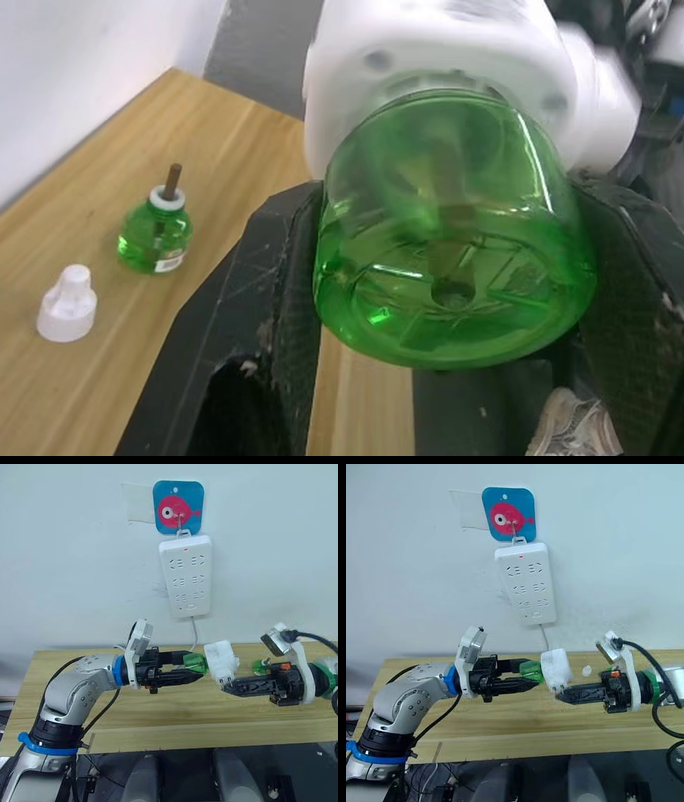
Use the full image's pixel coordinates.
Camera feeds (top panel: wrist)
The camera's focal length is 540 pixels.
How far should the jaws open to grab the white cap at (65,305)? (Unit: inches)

~1.0 inches

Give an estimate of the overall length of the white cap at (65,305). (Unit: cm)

~4.3 centimeters

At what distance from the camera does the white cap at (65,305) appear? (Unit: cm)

~27.9 centimeters

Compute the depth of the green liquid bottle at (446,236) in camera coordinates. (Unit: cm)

~7.3 centimeters

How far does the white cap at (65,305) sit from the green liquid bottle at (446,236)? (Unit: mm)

~282 millimeters

